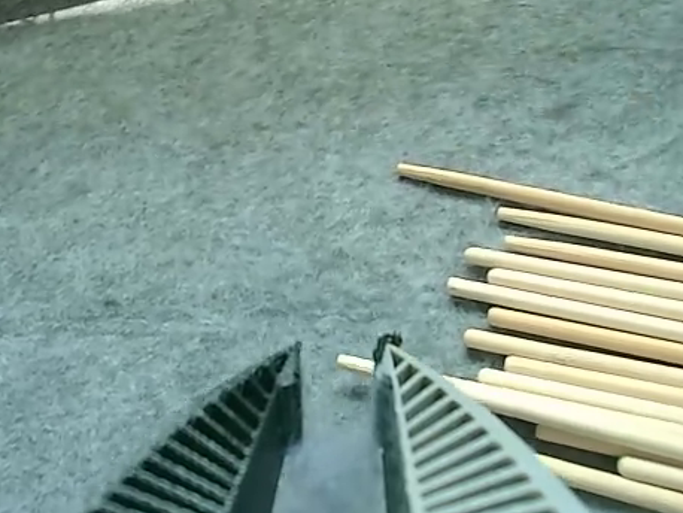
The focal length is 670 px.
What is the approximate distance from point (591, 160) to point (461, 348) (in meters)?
0.082

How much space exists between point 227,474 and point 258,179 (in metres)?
0.172

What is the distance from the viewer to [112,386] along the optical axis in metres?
0.218

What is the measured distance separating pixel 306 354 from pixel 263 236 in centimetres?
5.2

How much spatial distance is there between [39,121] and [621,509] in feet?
0.934

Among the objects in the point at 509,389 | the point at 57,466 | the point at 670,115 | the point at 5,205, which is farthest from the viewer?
the point at 5,205

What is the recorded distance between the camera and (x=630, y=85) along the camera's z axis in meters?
0.246

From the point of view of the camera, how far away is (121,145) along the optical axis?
0.289 metres

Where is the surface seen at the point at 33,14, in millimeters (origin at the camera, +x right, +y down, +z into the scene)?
(-172, -135, 374)

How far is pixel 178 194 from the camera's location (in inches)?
10.38

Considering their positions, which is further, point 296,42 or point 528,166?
point 296,42

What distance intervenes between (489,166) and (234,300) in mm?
100

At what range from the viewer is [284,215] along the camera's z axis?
0.805ft

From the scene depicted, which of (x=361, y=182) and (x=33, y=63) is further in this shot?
(x=33, y=63)

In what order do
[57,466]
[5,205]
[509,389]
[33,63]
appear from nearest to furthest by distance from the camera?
[509,389] → [57,466] → [5,205] → [33,63]

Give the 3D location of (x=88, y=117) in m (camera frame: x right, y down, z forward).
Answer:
(-0.116, -0.064, 0.306)

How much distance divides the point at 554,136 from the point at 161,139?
15.8 cm

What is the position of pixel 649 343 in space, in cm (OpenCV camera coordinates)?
(8.3, 2.4, 18.5)

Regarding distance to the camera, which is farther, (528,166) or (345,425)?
(528,166)

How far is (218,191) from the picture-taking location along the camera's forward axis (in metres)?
0.260

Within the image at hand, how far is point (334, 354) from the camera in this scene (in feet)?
0.681

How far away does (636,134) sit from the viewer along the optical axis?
232 millimetres

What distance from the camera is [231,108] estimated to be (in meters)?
0.287
